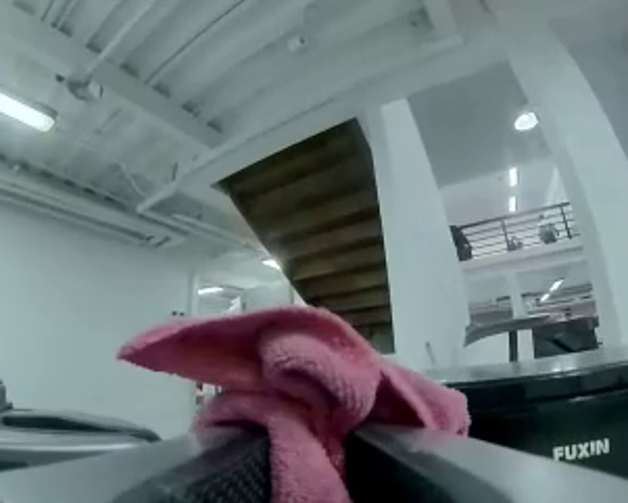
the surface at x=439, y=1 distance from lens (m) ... 1.21
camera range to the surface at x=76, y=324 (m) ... 2.46
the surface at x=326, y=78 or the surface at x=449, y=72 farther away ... surface at x=326, y=78
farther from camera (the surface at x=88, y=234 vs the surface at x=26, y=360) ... surface at x=88, y=234
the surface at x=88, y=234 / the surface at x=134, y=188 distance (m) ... 0.73
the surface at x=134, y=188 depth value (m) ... 2.63
